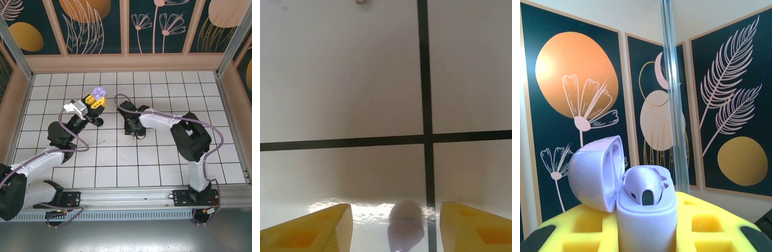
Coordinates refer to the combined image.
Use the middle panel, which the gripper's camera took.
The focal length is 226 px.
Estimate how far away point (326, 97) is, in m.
0.096
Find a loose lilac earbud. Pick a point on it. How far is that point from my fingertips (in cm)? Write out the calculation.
Where the fingertips would meet: pixel (395, 214), depth ≈ 9.3 cm
Loose lilac earbud: pixel (405, 230), depth ≈ 10.6 cm
Ahead = object depth − fingertip depth = 10.6 − 9.3 = 1.3 cm
Right of the fingertips ≈ 0.5 cm
Down from the fingertips ≈ 1.3 cm
Total distance = √(ahead² + right² + down²) = √(1.3² + 0.5² + 1.3²) = 1.9 cm
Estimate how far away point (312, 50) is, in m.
0.092
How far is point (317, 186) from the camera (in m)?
0.106
